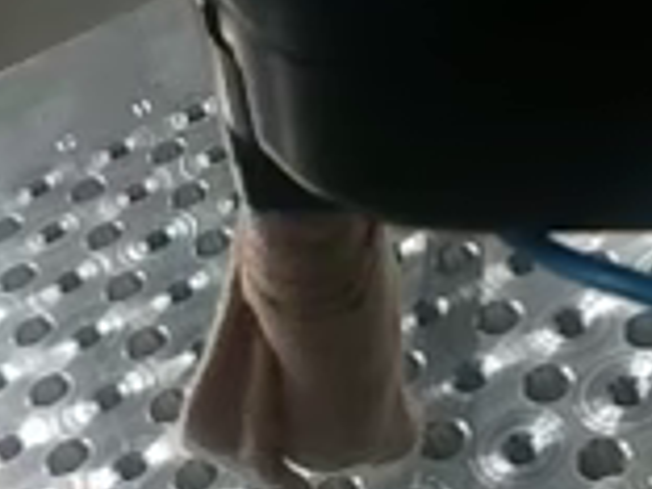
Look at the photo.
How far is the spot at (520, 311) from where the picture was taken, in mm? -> 226 millimetres.
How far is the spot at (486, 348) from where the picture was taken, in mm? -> 222 millimetres.
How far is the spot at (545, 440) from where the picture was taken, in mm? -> 202 millimetres.
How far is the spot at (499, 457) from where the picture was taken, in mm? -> 203 millimetres.
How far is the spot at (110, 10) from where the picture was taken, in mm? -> 1950 millimetres.
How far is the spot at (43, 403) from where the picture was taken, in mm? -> 253 millimetres.
